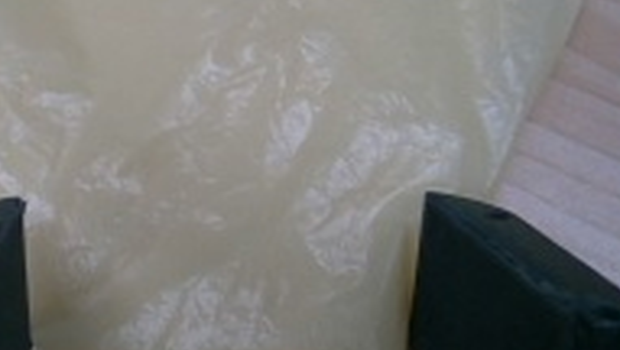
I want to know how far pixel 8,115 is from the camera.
~10.5 cm
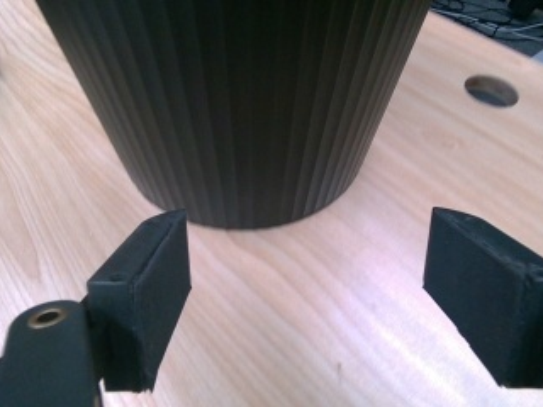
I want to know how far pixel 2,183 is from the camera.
~26.6 cm
